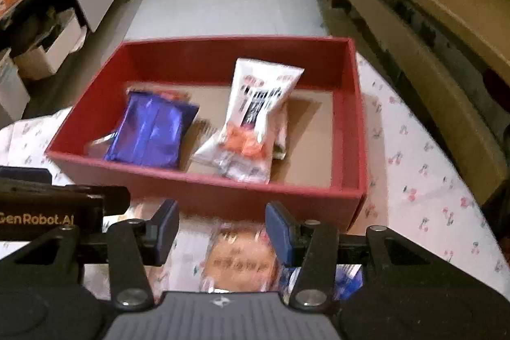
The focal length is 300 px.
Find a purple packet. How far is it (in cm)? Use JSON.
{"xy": [153, 126], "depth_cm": 29.9}
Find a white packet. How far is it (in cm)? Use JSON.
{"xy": [239, 150], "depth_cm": 25.4}
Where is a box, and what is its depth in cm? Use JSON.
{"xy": [330, 158], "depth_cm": 27.9}
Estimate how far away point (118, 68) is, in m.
0.358
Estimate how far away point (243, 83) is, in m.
0.302
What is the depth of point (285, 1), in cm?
110.7
